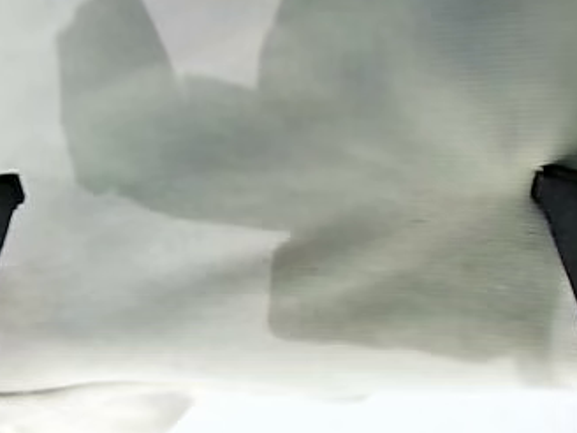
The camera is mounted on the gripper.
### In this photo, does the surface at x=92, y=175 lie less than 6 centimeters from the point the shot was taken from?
nope

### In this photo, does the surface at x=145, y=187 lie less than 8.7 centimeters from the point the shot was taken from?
nope

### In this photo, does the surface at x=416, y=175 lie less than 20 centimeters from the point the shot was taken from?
yep

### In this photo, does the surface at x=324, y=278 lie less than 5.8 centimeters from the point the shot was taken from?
nope

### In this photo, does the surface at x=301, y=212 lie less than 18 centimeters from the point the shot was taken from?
yep

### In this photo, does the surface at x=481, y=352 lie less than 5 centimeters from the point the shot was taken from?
nope

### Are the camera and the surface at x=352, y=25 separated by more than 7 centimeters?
yep

